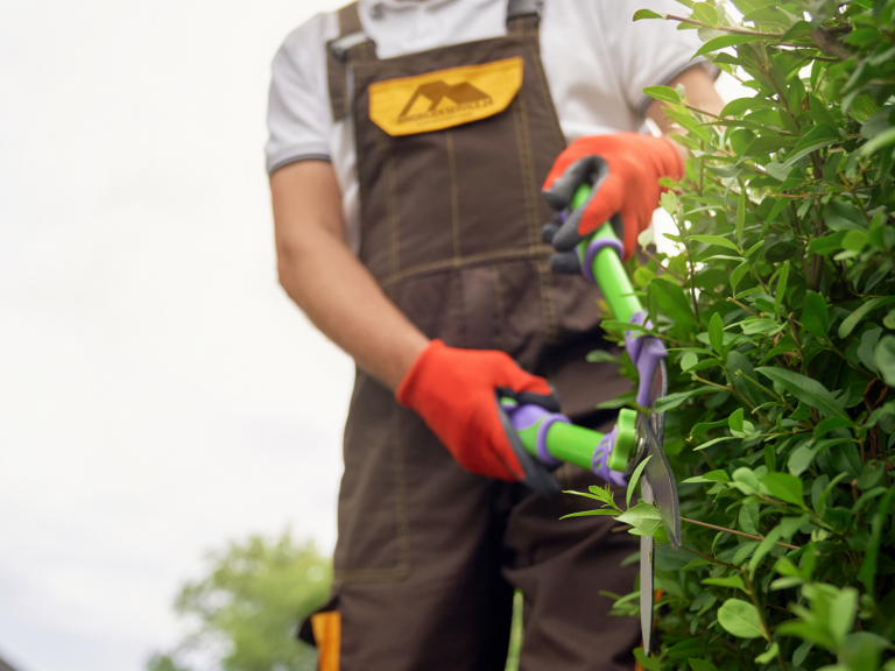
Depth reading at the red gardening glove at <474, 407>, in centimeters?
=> 109.2
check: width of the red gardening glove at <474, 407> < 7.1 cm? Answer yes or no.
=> no
